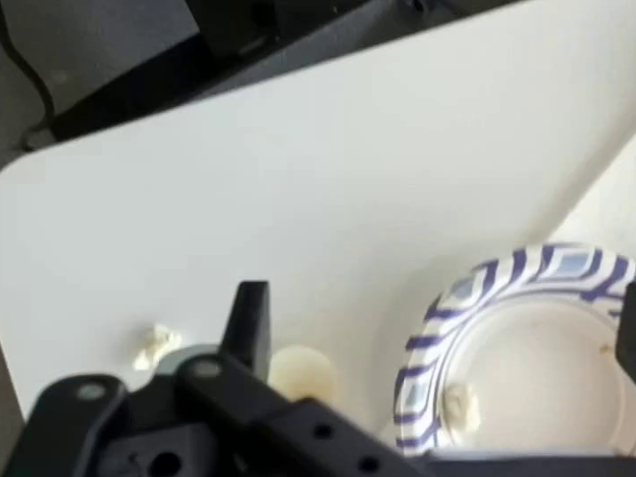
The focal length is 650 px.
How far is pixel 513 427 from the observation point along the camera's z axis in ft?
1.052

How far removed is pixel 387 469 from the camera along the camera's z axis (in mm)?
84

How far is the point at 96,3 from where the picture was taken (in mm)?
1107

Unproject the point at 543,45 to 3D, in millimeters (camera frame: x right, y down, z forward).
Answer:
(114, -97, 328)

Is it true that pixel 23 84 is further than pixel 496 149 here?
Yes

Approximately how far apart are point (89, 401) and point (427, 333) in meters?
0.225

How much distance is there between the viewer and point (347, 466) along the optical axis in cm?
8.5

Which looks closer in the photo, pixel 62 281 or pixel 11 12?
pixel 62 281

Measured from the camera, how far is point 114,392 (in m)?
0.108

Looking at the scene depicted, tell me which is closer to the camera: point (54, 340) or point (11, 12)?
point (54, 340)

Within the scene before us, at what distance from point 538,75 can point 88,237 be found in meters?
0.240

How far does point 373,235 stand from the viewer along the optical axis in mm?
326

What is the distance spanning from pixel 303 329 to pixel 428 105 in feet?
0.423

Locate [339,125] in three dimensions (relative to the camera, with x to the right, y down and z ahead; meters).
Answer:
(0.011, -0.057, 0.328)

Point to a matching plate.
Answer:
(426, 367)

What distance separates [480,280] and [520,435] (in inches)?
3.12

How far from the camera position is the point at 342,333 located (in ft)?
1.064

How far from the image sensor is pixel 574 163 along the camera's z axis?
0.326 metres
